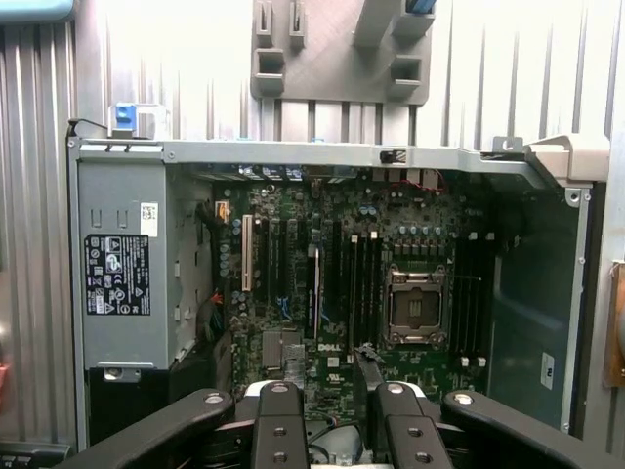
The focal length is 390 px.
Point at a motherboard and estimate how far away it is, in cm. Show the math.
Pixel: (337, 266)
Opposite edges: (215, 294), (488, 294)
Span in pixels = 488 − 215 = 273 px
Actual span ≈ 31.7 cm
Depth = focal length × actual span ÷ span in pixels = 390 × 31.7 ÷ 273 = 45.3 cm
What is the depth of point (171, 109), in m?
0.45
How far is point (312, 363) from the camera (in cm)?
45.7
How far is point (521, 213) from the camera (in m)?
0.40
